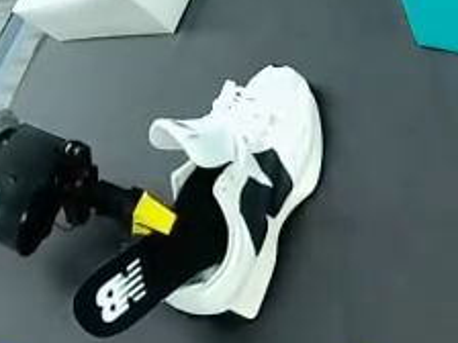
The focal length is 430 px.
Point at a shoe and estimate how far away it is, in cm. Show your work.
Position in the image: (260, 131)
Opposite edges: (230, 82), (254, 318)
Apparent size = √((254 − 230)² + (318 − 82)²) = 237 px
True size ≈ 25.5 cm
Distance from the camera = focal length × true size ÷ apparent size = 430 × 25.5 ÷ 237 = 46.3 cm
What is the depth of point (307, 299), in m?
0.425
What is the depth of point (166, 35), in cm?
67.0
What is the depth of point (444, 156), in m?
0.375
